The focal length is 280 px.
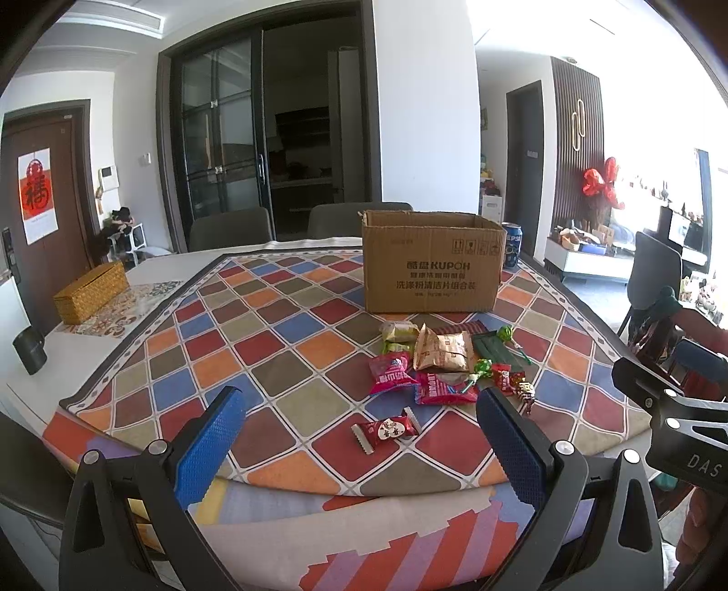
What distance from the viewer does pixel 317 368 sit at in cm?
36.2

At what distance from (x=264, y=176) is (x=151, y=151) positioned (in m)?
0.98

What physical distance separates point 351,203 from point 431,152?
82.0 centimetres

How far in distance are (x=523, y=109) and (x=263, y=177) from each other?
305.4cm

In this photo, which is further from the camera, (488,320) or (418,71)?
(418,71)

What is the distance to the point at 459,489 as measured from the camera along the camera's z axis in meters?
0.20

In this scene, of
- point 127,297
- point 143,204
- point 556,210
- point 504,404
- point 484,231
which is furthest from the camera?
point 556,210

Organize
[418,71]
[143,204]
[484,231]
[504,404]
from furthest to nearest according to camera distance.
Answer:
[143,204]
[418,71]
[484,231]
[504,404]

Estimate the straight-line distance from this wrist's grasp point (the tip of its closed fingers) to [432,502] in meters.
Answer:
0.16

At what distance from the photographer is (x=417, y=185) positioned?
1.48 metres

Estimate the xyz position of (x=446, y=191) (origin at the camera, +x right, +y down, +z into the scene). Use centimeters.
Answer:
(50.1, -69.3, 148.5)

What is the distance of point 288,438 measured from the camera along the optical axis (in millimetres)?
264

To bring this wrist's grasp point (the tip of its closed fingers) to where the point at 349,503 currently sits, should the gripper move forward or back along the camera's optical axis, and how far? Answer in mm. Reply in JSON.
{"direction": "forward", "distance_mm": 68}

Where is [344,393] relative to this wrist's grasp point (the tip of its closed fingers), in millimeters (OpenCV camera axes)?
(-19, 65, 190)

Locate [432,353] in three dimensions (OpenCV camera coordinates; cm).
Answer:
(8.9, 5.4, 33.8)

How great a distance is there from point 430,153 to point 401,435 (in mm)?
1548

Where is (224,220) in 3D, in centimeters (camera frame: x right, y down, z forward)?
(-55.0, -35.9, 99.3)

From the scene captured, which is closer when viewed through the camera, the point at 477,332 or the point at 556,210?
the point at 477,332

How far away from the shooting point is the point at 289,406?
0.996ft

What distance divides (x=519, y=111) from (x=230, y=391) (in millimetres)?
3917

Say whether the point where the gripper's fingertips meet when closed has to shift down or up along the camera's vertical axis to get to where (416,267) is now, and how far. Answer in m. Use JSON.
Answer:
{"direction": "up", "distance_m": 0.098}

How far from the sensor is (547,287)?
0.54 metres

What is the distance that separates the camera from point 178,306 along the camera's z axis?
0.54m

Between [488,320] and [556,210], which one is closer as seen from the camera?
[488,320]

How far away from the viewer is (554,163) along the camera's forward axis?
6.237ft

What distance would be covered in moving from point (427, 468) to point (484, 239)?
329 millimetres

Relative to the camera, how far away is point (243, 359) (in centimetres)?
37.9
